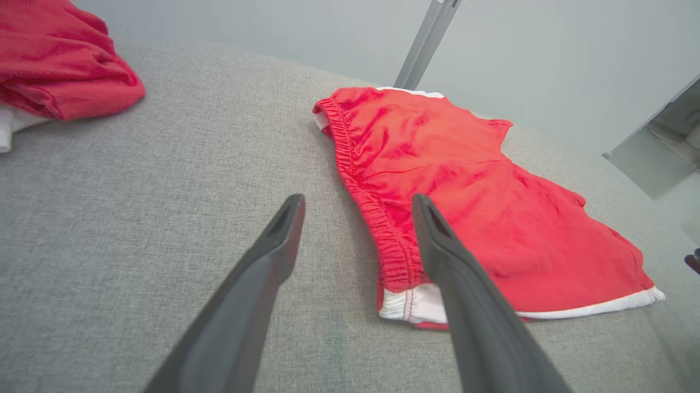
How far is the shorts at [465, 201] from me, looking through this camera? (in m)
0.244 m.
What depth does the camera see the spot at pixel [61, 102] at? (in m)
0.159 m.
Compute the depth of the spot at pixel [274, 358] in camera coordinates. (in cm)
13.5 cm.
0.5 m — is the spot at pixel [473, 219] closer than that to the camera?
Yes.
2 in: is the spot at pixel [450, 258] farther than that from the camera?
Yes.
